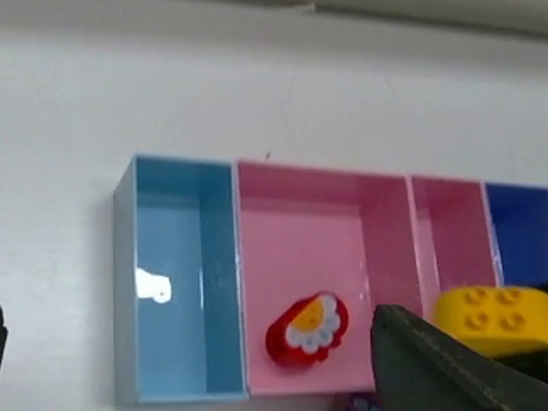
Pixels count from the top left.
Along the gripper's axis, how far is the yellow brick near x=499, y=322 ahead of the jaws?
96 mm
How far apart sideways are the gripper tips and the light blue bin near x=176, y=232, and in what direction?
left: 21 mm
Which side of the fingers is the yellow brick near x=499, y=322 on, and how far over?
right: 149 mm
